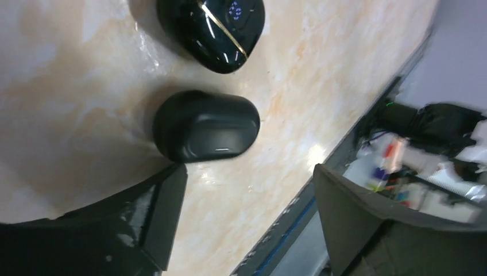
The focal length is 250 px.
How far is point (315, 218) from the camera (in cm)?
45.3
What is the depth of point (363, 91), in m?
0.376
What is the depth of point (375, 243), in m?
0.069
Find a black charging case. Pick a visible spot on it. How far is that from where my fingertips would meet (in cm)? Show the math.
Where the fingertips would meet: at (247, 170), depth ≈ 14.9 cm
Black charging case: at (207, 123), depth ≈ 11.8 cm
Ahead = object depth − fingertip depth = 11.8 − 14.9 = -3.1 cm
Right of the fingertips ≈ -1.9 cm
Down from the fingertips ≈ -2.6 cm
Total distance = √(ahead² + right² + down²) = √((-3.1)² + (-1.9)² + (-2.6)²) = 4.5 cm
